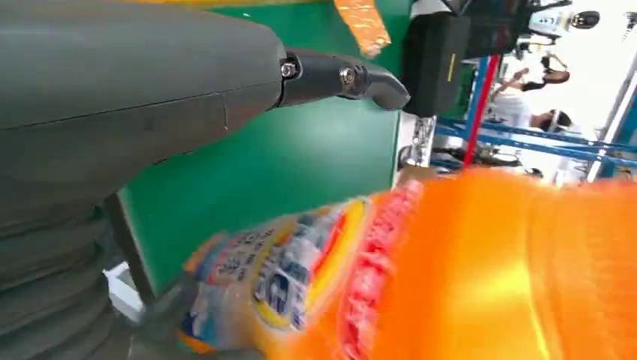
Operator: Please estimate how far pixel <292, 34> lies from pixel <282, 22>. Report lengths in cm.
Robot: Approximately 2.9 cm.
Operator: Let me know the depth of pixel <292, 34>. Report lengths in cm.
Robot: Close to 46.5 cm.
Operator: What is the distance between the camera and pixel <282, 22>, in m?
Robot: Roughly 0.439 m from the viewpoint.
